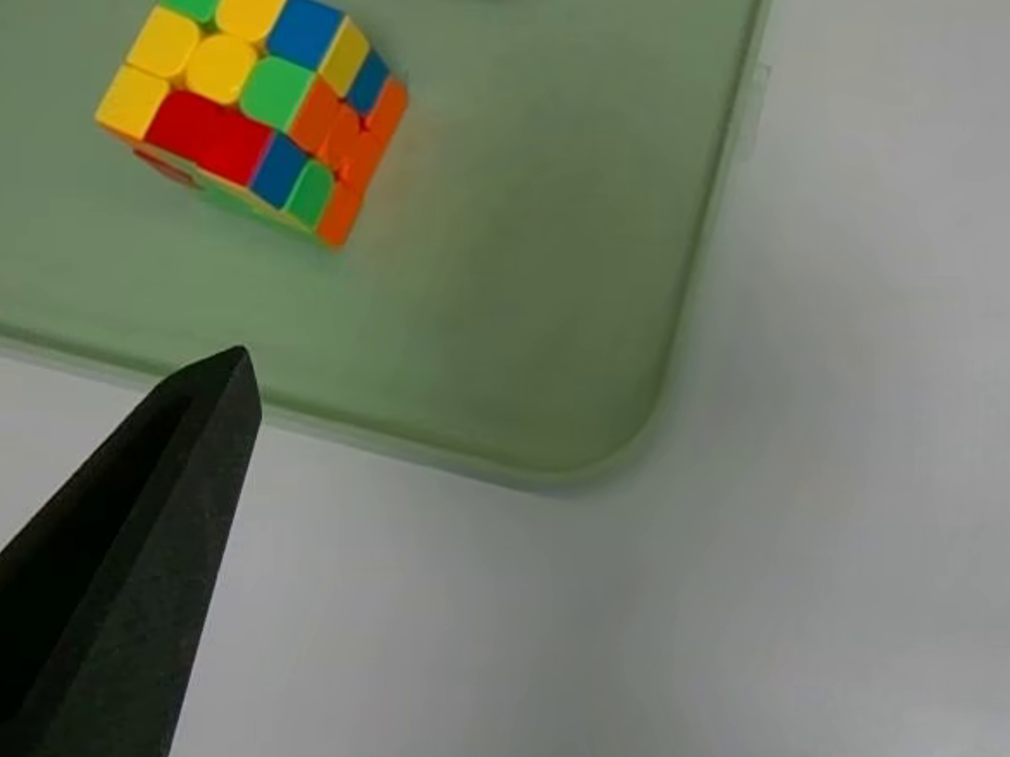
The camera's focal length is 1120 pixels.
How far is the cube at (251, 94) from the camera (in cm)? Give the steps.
Physical size ≈ 7.4 cm
Edge pixels: (133, 41), (382, 153)
Size in the image = √((382 − 133)² + (153 − 41)²) = 273 px
Depth = focal length × physical size ÷ size in the image = 1120 × 7.4 ÷ 273 = 30.4 cm
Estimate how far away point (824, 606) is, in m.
0.31
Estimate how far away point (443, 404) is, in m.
0.34
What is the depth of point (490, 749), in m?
0.32
